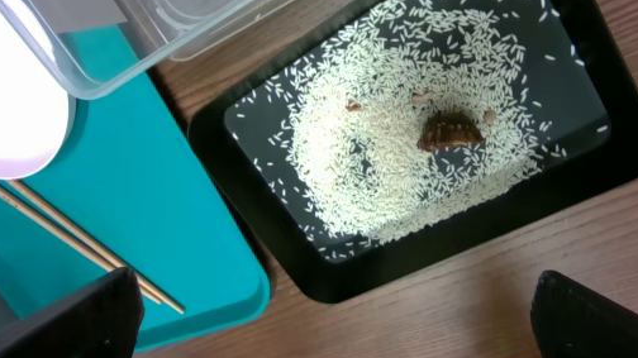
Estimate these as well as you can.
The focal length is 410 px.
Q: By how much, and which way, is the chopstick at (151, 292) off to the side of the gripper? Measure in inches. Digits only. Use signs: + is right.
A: -7.3
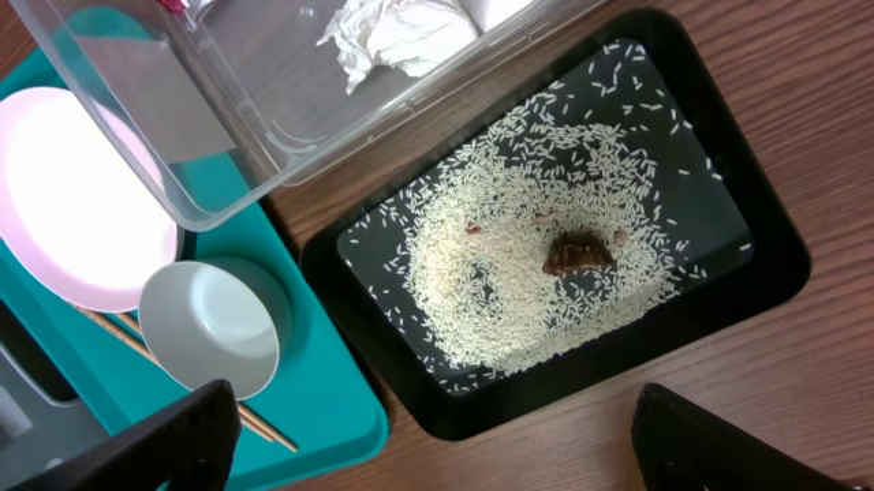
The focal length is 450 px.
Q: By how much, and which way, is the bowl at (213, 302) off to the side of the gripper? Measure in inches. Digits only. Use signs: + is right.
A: -7.5
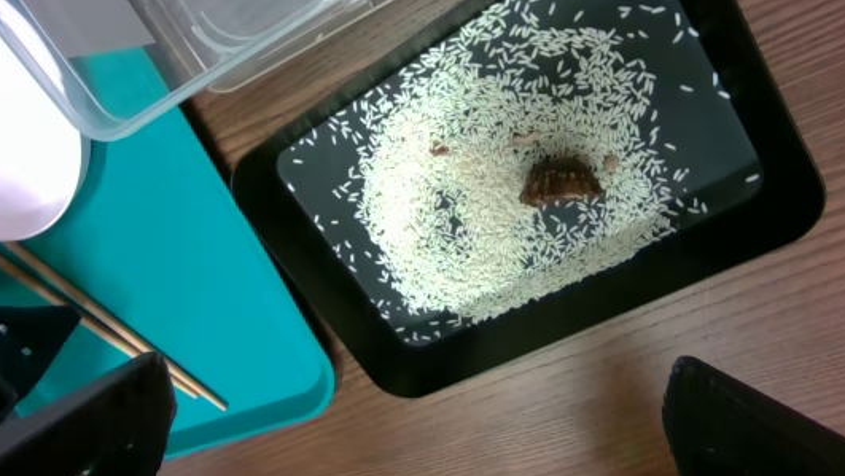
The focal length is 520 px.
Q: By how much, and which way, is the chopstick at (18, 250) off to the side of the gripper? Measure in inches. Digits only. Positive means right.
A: -12.1
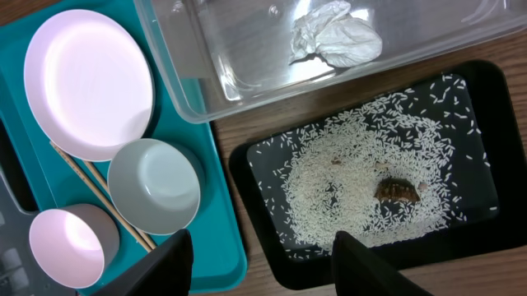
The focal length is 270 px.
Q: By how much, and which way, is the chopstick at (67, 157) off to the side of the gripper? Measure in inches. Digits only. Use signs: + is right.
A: -11.0
